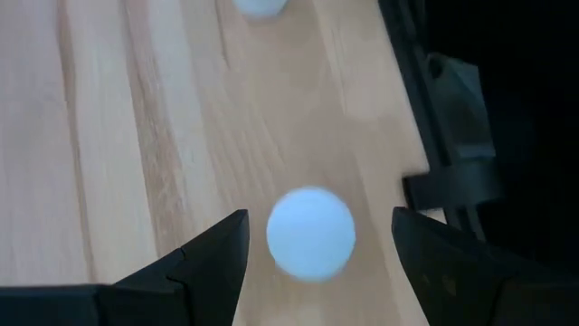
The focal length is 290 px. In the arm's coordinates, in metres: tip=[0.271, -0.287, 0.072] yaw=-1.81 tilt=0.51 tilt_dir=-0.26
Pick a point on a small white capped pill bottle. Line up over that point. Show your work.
Small white capped pill bottle: pixel (309, 232)
Where the gripper would land: (318, 217)
Error right in the image ≈ -0.004 m
Error up in the image ≈ -0.006 m
Image right, in the arm's axes = (cos(yaw), sin(yaw)) = (cos(-1.81), sin(-1.81)) = (-0.237, -0.972)
Image up, in the arm's axes = (-sin(yaw), cos(yaw)) = (0.972, -0.237)
Move = error right * image right + error up * image up = -0.004 * (-0.237, -0.972) + (-0.006) * (0.972, -0.237) = (-0.005, 0.005) m
Goal = tip + move = (0.271, -0.287) + (-0.005, 0.005) = (0.266, -0.282) m
Distance to move = sqrt((-0.005)^2 + 0.005^2) = 0.007 m
Lined up before the move (within 0.02 m)? 0.007 < 0.02, so yes
